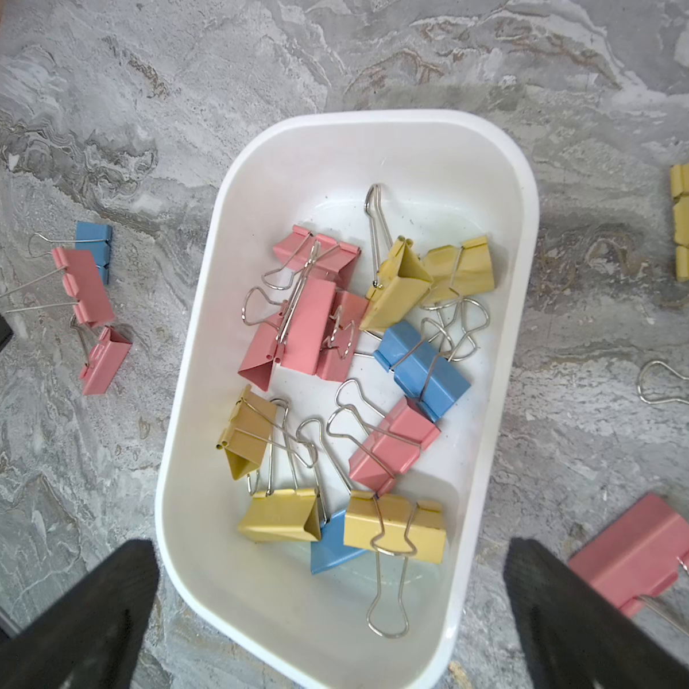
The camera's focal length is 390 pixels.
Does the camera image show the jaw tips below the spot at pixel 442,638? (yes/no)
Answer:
No.
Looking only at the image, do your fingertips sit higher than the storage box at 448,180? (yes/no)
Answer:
No.
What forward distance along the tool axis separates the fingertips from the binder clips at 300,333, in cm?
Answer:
13.5
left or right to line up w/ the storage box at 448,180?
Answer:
right
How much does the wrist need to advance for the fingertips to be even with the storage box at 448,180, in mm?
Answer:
163
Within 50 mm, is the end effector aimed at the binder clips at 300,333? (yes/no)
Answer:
Yes.
